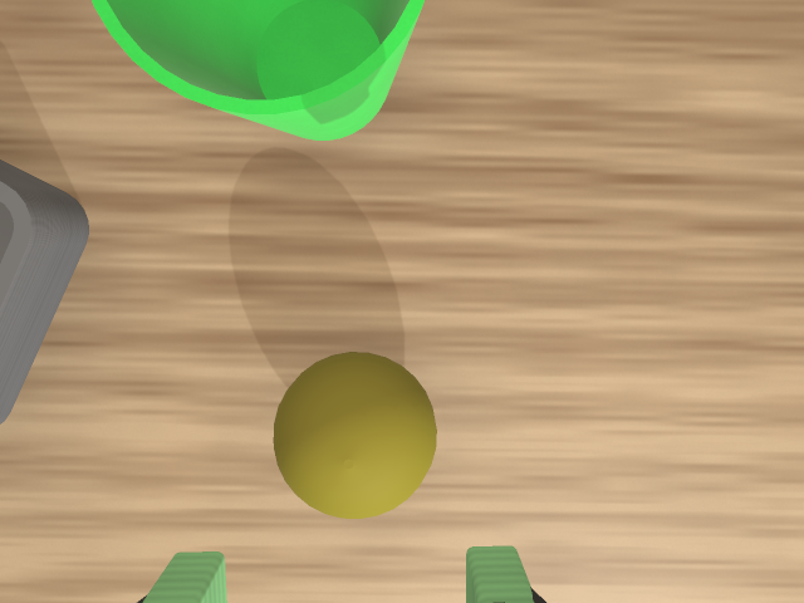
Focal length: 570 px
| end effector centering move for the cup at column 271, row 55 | 3.6 centimetres left, then 13.3 centimetres up |
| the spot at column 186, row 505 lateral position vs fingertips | 7.5 centimetres left |
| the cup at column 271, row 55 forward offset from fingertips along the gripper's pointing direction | 11.8 centimetres |
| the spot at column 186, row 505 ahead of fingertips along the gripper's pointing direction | 12.1 centimetres |
